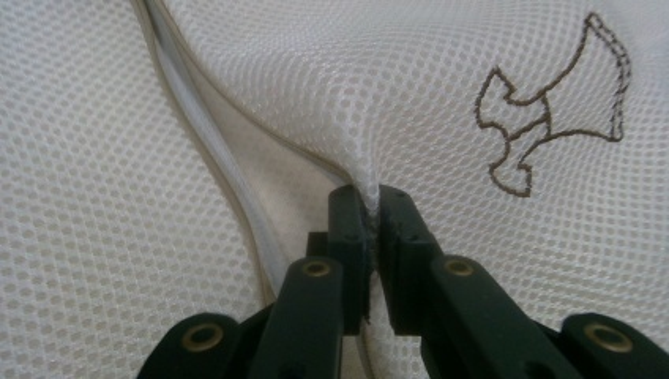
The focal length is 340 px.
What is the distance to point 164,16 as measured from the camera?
14.6 centimetres

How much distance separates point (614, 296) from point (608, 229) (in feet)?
0.11

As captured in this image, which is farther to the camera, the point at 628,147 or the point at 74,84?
the point at 628,147

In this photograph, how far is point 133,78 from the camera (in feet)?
0.46

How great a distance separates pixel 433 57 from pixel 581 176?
0.312 feet

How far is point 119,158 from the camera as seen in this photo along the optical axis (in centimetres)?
11.7

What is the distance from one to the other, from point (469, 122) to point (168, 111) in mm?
131

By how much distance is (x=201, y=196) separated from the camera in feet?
0.40

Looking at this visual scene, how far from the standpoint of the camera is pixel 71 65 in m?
0.13

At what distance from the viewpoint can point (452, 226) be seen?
14.9 centimetres

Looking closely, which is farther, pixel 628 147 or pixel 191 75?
pixel 628 147

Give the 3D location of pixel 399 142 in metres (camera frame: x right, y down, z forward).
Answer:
(0.028, -0.020, 0.146)

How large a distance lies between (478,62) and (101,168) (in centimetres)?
16.0

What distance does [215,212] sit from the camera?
11.9cm

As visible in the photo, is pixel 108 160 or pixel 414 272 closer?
pixel 414 272

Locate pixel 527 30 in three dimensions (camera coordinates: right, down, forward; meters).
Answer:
(0.095, -0.078, 0.167)

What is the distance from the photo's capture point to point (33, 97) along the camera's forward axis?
0.12 m

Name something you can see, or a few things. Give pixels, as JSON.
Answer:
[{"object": "mesh laundry bag", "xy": [379, 95]}]
